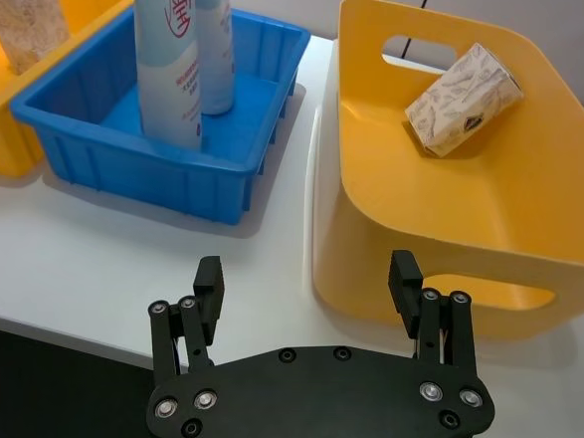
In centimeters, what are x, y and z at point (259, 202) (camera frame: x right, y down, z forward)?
(-2.9, -1.4, 34.3)

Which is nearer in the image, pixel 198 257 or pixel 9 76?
pixel 198 257

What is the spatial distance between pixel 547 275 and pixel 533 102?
0.744 feet

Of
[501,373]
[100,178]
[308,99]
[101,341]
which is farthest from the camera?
[308,99]

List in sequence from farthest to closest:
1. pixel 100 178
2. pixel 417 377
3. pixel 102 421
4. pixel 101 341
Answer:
pixel 102 421, pixel 100 178, pixel 101 341, pixel 417 377

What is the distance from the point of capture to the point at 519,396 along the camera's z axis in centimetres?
26.6

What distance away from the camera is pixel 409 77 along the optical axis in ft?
1.410

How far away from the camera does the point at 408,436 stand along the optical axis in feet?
0.312

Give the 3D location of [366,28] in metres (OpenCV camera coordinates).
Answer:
(0.075, -0.193, 0.394)

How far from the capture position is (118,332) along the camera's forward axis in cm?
25.2

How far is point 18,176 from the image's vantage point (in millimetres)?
316

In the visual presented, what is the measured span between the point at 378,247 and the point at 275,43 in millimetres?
314

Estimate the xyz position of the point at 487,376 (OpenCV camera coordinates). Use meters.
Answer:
(0.137, 0.110, 0.270)

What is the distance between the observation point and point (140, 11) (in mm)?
221

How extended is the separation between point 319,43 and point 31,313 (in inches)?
19.14

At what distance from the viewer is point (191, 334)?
0.142 m

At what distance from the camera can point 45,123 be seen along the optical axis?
0.866 feet

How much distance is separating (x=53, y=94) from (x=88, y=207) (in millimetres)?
89

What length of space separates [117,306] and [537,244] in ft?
1.071

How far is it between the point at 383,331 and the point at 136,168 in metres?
0.216

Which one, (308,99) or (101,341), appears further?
(308,99)

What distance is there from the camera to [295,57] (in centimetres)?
37.6

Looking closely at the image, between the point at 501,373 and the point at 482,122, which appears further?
the point at 482,122
